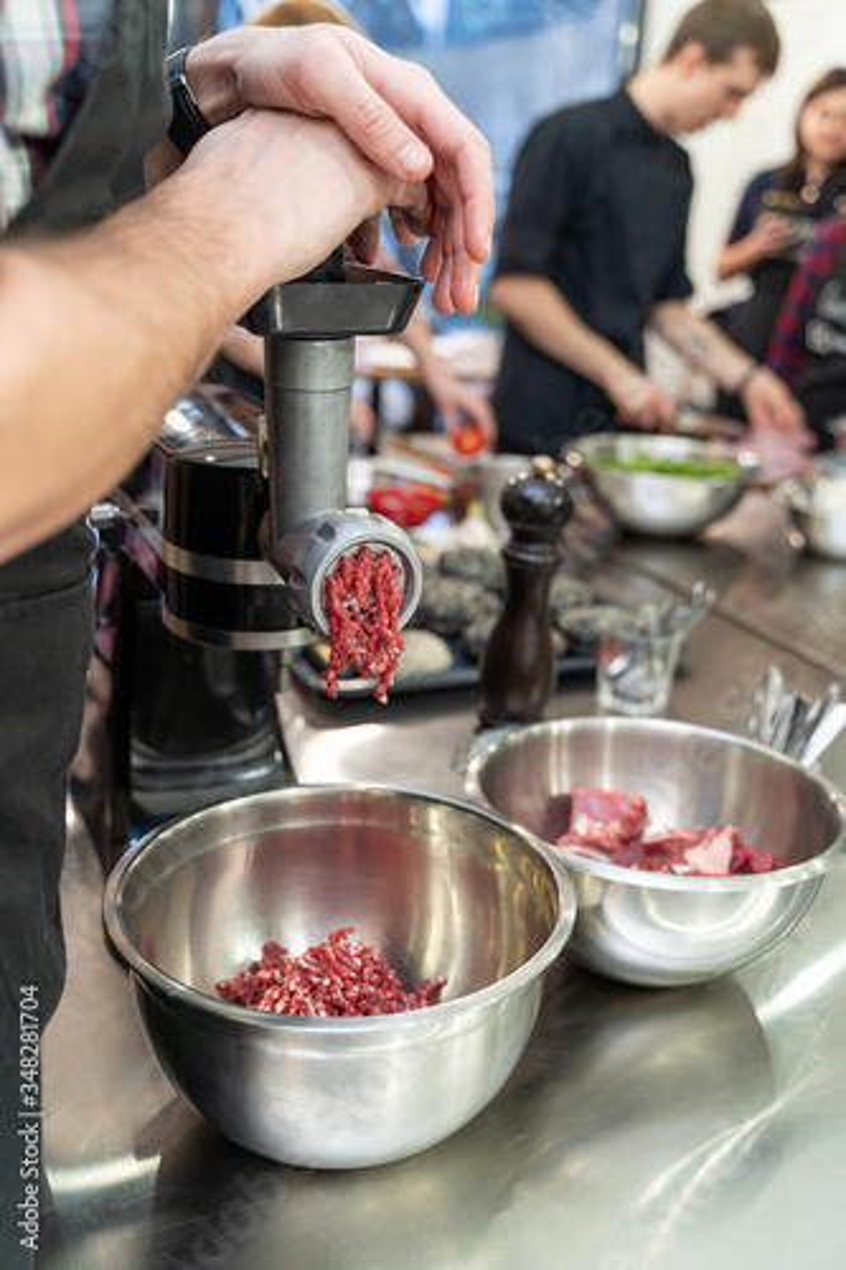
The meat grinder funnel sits 90 cm from the camera.
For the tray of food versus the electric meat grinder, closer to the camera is the electric meat grinder.
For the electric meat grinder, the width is 18 cm.
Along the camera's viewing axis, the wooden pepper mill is 135 cm out.
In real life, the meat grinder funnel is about 19 cm long.
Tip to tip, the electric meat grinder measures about 36 cm.
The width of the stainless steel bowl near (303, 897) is 24 cm.
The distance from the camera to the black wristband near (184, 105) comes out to 94 cm.
